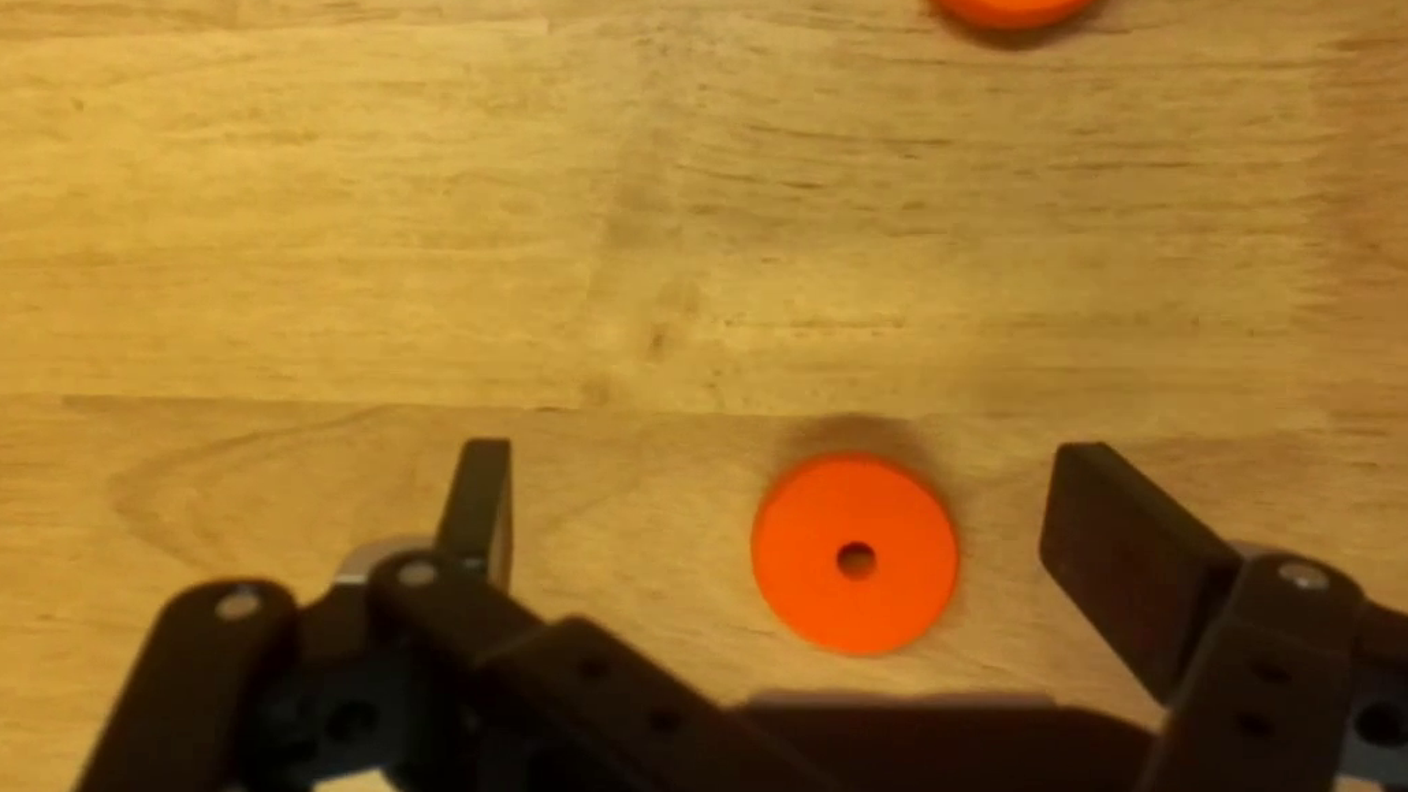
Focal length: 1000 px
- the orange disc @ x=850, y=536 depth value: 18.0 cm
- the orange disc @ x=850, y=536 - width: 3.7 cm
